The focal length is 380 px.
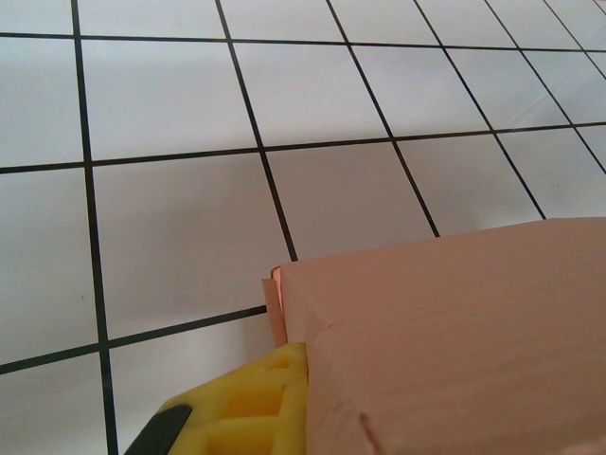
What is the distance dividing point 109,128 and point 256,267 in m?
0.12

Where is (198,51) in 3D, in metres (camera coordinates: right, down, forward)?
(-0.073, -0.126, 0.263)

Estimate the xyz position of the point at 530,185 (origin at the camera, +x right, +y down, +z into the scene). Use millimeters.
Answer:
(180, -35, 292)

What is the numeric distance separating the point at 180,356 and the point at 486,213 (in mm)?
221

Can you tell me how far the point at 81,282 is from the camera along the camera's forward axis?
17.8cm

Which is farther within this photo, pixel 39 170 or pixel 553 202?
pixel 553 202

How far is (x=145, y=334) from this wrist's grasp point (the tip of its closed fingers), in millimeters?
111

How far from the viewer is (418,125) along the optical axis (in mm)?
288

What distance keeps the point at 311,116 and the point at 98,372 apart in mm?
199

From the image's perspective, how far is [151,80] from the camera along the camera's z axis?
24.2 cm

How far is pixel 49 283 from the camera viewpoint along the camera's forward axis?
174 mm

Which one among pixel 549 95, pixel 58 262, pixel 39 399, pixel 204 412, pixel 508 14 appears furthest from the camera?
pixel 508 14

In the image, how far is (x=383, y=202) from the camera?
0.25 metres

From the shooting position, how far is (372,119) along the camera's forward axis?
0.28m

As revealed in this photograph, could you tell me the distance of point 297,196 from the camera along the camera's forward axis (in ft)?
0.76

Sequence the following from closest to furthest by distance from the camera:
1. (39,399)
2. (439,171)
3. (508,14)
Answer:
(39,399), (439,171), (508,14)

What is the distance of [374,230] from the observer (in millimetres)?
234

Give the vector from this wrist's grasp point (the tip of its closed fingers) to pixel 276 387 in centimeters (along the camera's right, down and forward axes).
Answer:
(-0.6, -0.4, -2.3)

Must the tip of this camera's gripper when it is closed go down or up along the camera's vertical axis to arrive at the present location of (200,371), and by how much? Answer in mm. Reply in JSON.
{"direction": "down", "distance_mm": 32}

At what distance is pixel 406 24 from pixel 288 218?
9.72 inches

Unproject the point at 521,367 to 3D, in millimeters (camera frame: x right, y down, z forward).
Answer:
(38, 24, 64)

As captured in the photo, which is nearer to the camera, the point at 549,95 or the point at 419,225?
the point at 419,225

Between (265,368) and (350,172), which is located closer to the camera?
(265,368)

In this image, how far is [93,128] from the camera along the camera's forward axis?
216 millimetres

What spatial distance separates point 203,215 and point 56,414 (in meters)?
0.11

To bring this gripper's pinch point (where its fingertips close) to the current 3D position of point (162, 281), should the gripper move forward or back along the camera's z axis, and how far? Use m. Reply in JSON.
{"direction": "forward", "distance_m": 0.094}

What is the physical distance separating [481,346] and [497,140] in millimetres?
284
